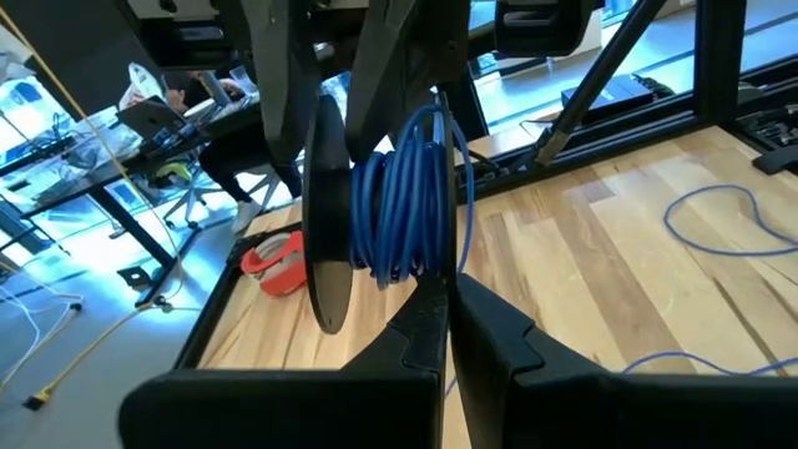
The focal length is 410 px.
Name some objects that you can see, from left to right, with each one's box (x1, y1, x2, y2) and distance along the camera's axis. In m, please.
1. yellow extension cord: [0, 5, 185, 409]; 2.148 m
2. black desk: [21, 101, 261, 301]; 2.052 m
3. black laptop: [117, 96, 186, 141]; 2.035 m
4. office chair: [156, 150, 219, 229]; 3.317 m
5. red tape dispenser: [241, 231, 307, 297]; 0.555 m

